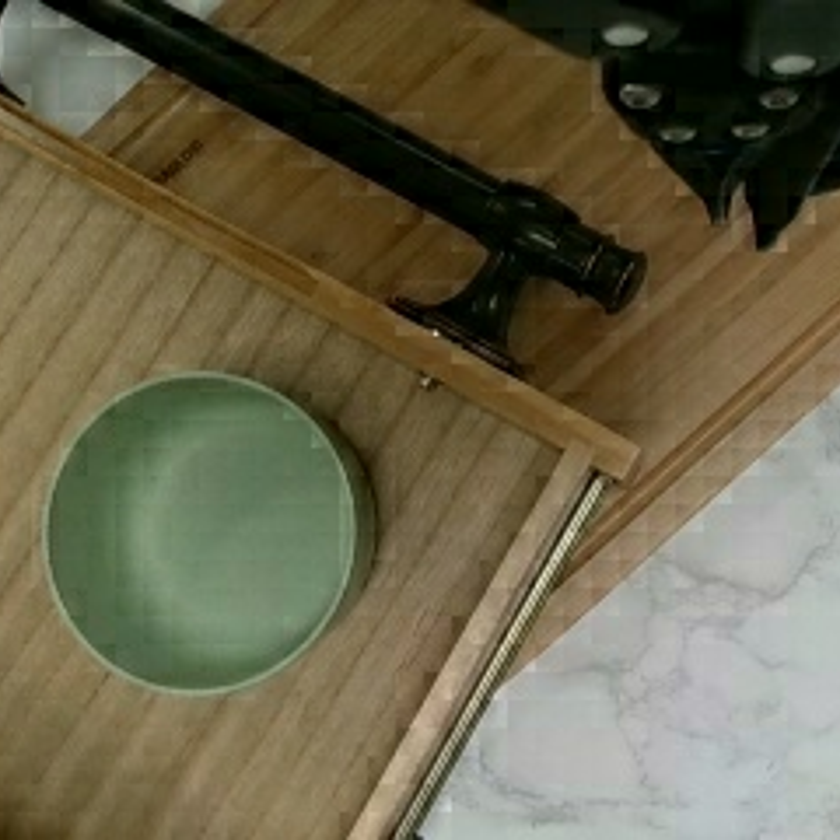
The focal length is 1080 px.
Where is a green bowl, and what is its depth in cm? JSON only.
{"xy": [204, 530], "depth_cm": 43.0}
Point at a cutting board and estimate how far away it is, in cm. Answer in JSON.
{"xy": [691, 316], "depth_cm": 44.0}
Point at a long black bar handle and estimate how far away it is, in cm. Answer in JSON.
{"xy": [358, 134], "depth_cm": 38.1}
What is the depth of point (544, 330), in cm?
44.5
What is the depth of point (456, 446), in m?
0.428
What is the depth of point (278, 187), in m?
0.461
